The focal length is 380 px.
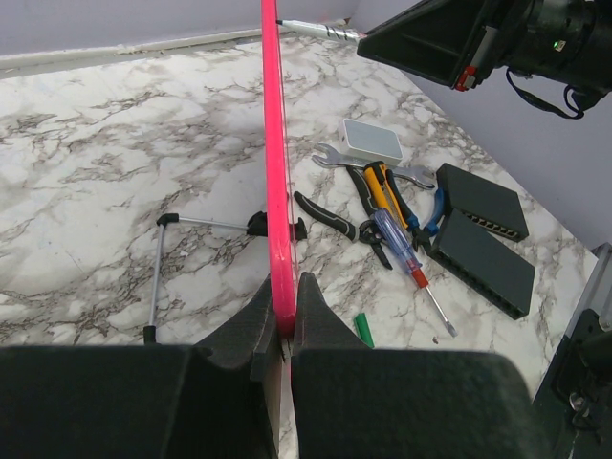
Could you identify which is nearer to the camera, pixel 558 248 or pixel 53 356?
pixel 53 356

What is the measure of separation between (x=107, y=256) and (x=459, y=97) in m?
0.744

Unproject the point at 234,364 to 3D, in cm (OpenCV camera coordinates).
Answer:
(-1.2, 2.2, 6.2)

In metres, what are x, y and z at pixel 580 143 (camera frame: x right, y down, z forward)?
(0.504, -0.167, 0.687)

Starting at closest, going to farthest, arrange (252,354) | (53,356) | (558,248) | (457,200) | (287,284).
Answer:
(53,356)
(252,354)
(287,284)
(457,200)
(558,248)

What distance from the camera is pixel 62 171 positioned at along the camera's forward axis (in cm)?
40.4

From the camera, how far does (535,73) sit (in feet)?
0.983

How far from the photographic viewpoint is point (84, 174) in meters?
0.412

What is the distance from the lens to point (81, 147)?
1.408ft

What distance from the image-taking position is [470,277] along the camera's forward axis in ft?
1.733

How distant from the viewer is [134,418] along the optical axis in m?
0.031

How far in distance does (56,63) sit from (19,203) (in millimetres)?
233

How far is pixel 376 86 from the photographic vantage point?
2.457 ft

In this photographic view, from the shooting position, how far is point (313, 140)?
588 millimetres

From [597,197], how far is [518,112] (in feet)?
0.721

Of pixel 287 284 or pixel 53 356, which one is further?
pixel 287 284

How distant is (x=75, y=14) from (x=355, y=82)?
0.465 m
